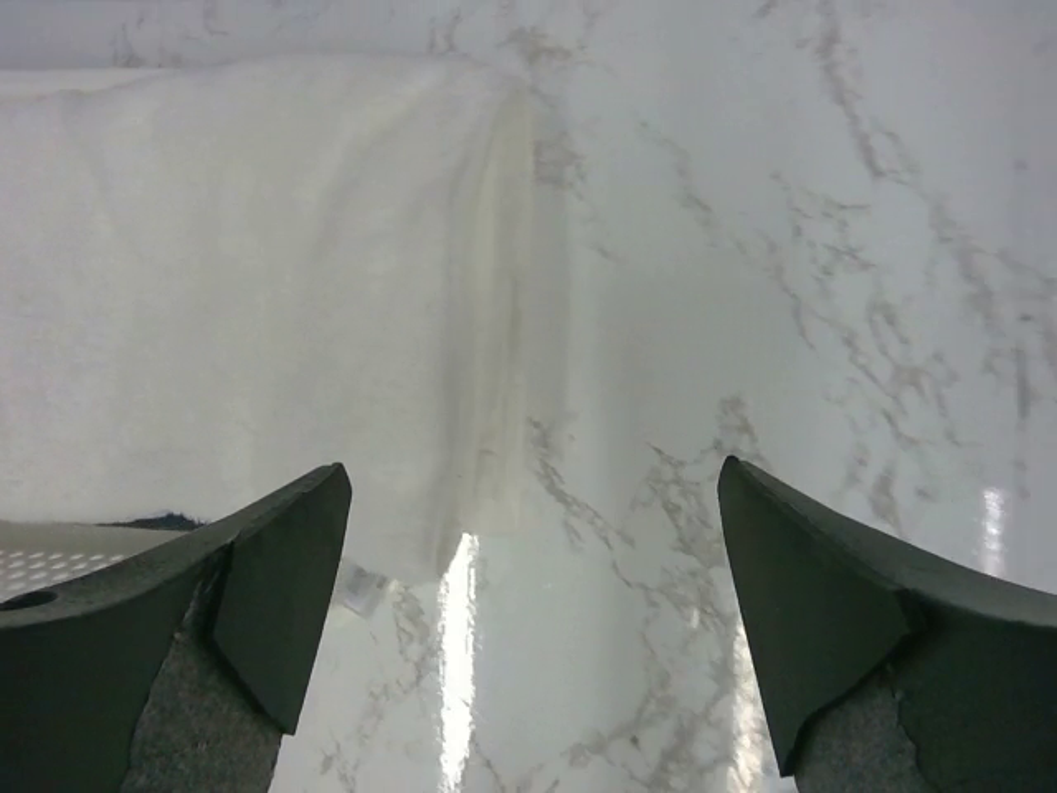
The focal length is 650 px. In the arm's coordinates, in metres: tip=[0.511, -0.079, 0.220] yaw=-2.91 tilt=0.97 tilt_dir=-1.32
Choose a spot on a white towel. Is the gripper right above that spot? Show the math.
White towel: at (261, 256)
Going straight down, the gripper lands at: (548, 466)
Gap right in the image ≈ -0.120 m
Gap up in the image ≈ 0.090 m
Image right, in the arm's axes = (cos(yaw), sin(yaw)) = (cos(-2.91), sin(-2.91)) = (-0.973, -0.230)
Image up, in the arm's axes = (-sin(yaw), cos(yaw)) = (0.230, -0.973)
Move = gap right * image right + gap up * image up = -0.120 * (-0.973, -0.230) + 0.090 * (0.230, -0.973) = (0.137, -0.060) m
Target = tip + move = (0.511, -0.079) + (0.137, -0.060) = (0.648, -0.139) m
Distance to move = sqrt(0.137^2 + (-0.060)^2) = 0.150 m
Lined up (within 0.02 m)? 0.150 >= 0.02, so no
